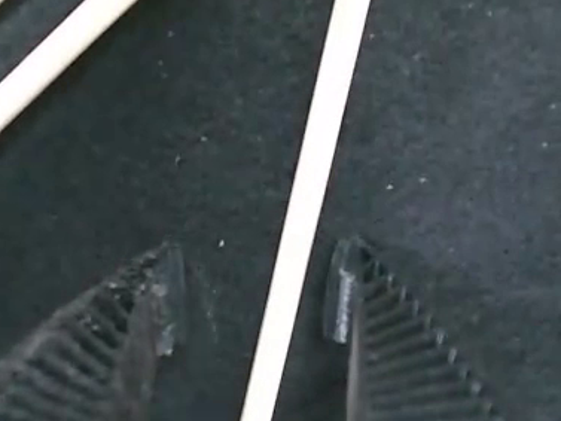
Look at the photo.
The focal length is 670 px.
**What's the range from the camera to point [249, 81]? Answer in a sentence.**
From the viewpoint of this photo, point [249, 81] is 11.8 cm away.

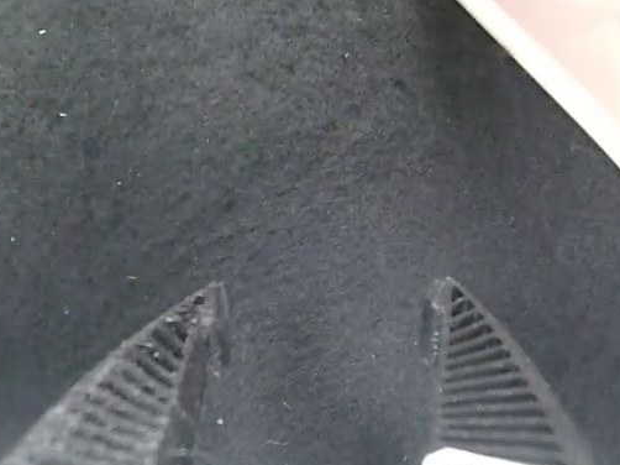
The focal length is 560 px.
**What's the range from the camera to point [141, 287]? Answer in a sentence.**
From the viewpoint of this photo, point [141, 287] is 15.3 cm away.

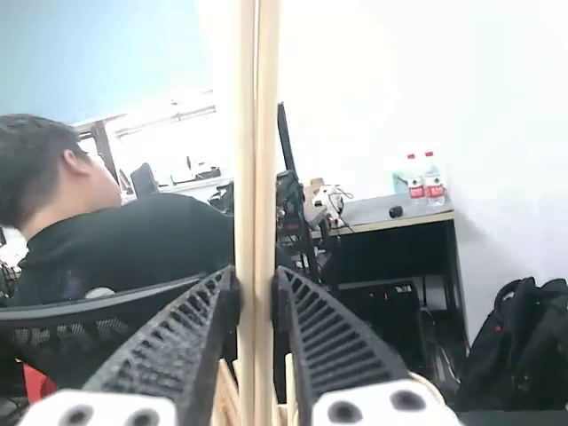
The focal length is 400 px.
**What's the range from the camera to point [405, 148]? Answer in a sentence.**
From the viewpoint of this photo, point [405, 148] is 119.5 cm away.

